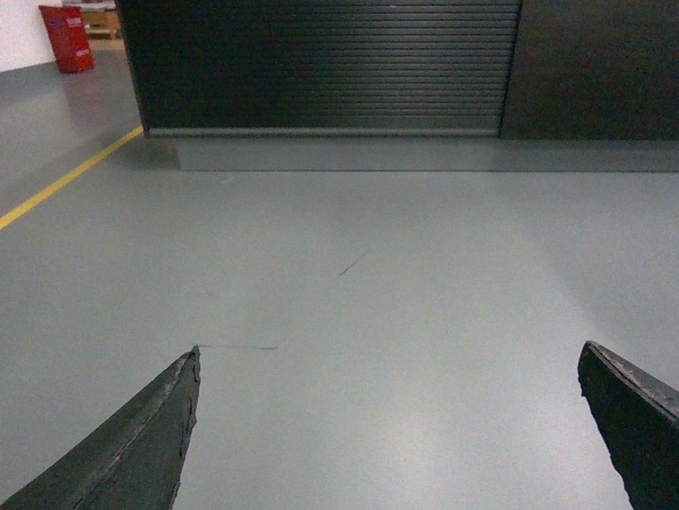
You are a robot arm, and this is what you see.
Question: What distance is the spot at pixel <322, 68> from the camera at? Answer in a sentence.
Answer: The spot at pixel <322, 68> sits 166.0 centimetres from the camera.

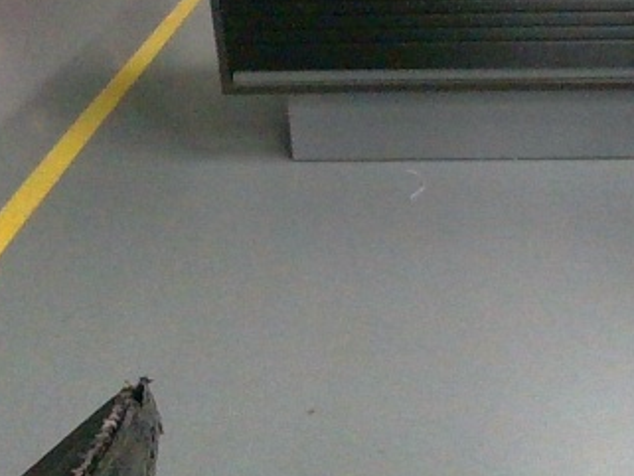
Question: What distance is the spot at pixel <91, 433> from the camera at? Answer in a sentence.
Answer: The spot at pixel <91, 433> sits 9.1 centimetres from the camera.

